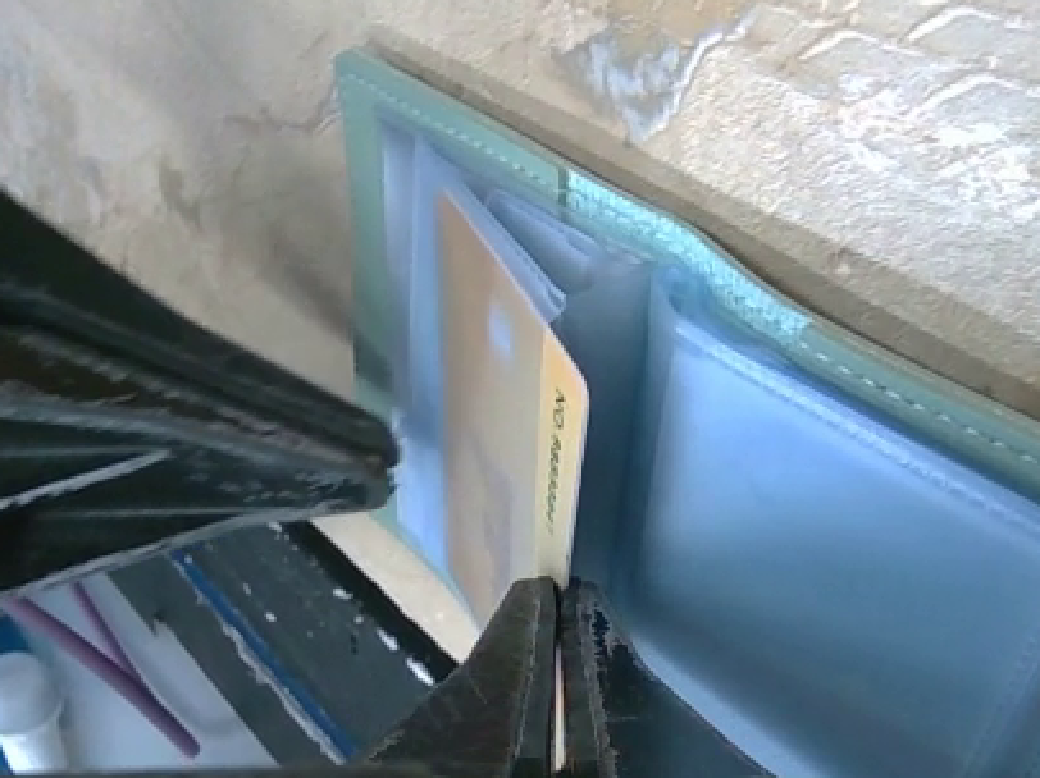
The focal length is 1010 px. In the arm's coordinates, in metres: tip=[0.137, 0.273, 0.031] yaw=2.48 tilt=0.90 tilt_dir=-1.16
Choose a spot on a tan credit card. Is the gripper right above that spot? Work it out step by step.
Tan credit card: pixel (513, 390)
Going straight down, the gripper lands at: (649, 559)
Offset right in the picture ≈ -0.021 m
Offset up in the picture ≈ 0.025 m
Picture right, in the arm's axes = (cos(yaw), sin(yaw)) = (cos(2.48), sin(2.48)) = (-0.789, 0.614)
Picture up, in the arm's axes = (-sin(yaw), cos(yaw)) = (-0.614, -0.789)
Move = offset right × picture right + offset up × picture up = -0.021 × (-0.789, 0.614) + 0.025 × (-0.614, -0.789) = (0.001, -0.033) m
Target = tip + move = (0.137, 0.273) + (0.001, -0.033) = (0.138, 0.240) m
Length of the move = √(0.001² + (-0.033)²) = 0.033 m
Lined up (within 0.02 m)? 0.033 ≥ 0.02, so no
